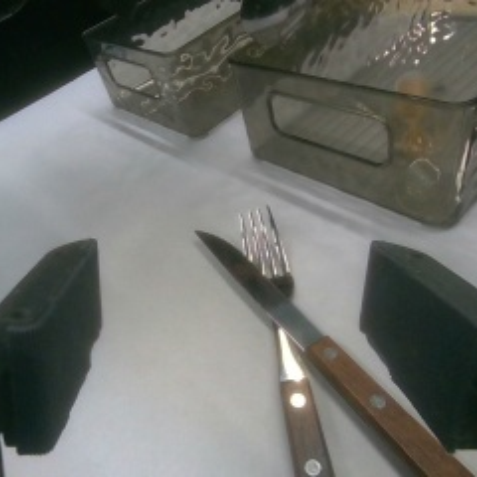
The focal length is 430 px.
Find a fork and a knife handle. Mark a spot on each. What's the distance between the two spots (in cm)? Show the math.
Fork: at (265, 251), depth ~ 25.7 cm
Knife handle: at (420, 450), depth ~ 15.5 cm
Offset across the image ~ 7.9 cm
Depth offset = 25.7 - 15.5 = 10.2 cm
Distance = sqrt(offset across the image**2 + depth offset**2) = sqrt(7.9**2 + 10.2**2) = 12.9 cm
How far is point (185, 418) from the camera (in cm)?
19.9
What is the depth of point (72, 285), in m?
0.081
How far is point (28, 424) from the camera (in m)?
0.070
